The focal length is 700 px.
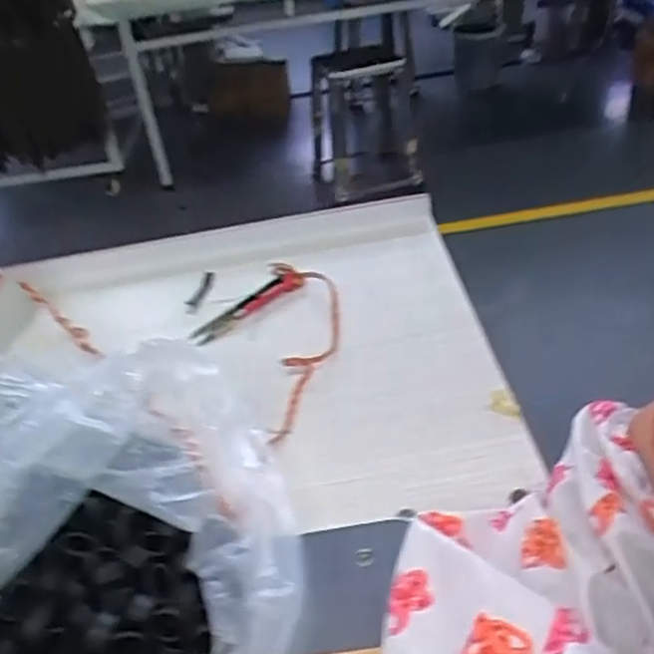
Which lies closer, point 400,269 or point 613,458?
point 613,458

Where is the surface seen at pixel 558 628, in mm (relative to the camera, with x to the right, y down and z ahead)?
(88, 115, 266)

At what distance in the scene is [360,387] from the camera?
52.0 cm

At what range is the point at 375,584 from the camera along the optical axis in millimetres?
384

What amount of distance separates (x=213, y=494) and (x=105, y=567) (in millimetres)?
67

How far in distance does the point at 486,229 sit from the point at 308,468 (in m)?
2.15

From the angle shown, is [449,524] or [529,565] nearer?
[529,565]

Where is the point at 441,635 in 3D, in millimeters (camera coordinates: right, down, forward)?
(46, 125, 283)

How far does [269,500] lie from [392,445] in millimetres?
101

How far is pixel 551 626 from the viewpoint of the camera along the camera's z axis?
0.875ft

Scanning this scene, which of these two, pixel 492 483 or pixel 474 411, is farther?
pixel 474 411

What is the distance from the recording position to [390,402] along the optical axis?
1.649 ft

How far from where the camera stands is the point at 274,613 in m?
0.35

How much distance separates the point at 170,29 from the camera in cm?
256.9

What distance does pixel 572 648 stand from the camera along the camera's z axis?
26.1 centimetres

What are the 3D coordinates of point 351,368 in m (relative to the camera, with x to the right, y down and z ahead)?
(0.019, 0.032, 0.536)

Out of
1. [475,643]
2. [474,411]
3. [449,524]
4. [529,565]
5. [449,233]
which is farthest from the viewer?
[449,233]

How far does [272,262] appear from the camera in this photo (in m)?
0.65

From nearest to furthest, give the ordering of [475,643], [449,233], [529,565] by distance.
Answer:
1. [475,643]
2. [529,565]
3. [449,233]

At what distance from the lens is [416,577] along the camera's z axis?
30.9cm

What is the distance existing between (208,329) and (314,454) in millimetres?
178

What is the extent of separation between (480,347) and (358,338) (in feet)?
0.32

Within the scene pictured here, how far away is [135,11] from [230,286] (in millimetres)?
2056
